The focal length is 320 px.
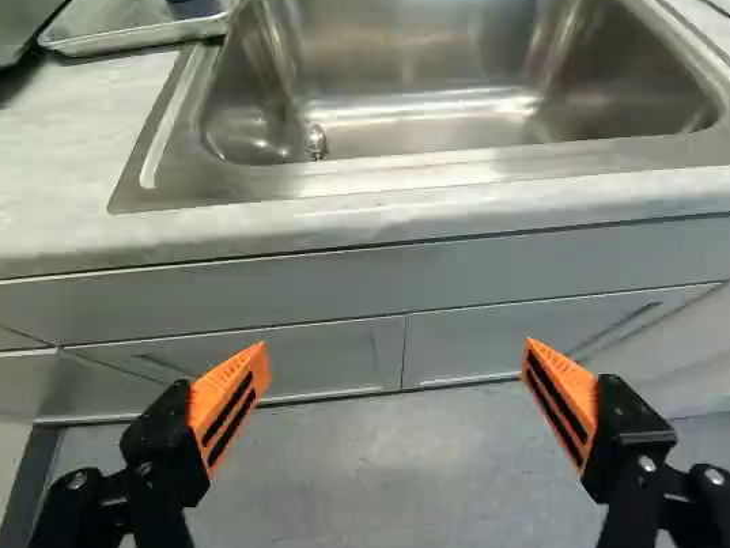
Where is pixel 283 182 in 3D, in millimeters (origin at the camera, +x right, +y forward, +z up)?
(-67, 279, 76)

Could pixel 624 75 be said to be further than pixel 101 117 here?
Yes

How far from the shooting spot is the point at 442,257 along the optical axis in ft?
1.007

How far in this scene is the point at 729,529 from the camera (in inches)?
2.97

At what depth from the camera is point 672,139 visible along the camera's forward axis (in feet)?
0.879

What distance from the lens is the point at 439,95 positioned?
62.2 cm

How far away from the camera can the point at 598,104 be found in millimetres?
467

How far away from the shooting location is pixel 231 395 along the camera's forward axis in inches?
5.86

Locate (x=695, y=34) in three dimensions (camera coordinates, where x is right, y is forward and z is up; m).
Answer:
(0.399, 0.349, 0.290)

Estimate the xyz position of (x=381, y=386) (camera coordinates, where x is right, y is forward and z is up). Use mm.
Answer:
(45, 869, -302)

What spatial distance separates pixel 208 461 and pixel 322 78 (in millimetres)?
640

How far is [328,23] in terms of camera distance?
0.541 metres

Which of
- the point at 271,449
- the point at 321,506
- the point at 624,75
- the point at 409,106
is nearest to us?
the point at 624,75

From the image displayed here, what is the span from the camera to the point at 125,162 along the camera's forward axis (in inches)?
12.24

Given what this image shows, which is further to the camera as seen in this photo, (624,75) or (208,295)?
(624,75)

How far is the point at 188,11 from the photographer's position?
44.4 cm

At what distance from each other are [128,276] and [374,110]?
50.7 centimetres

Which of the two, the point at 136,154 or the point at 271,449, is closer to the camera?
the point at 136,154

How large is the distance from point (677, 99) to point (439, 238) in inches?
13.32

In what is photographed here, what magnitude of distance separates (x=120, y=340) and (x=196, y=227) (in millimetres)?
290

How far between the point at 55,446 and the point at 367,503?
0.895 metres

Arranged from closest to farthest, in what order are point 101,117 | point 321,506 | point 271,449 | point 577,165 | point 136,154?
point 577,165, point 136,154, point 101,117, point 321,506, point 271,449

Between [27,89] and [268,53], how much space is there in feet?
0.998
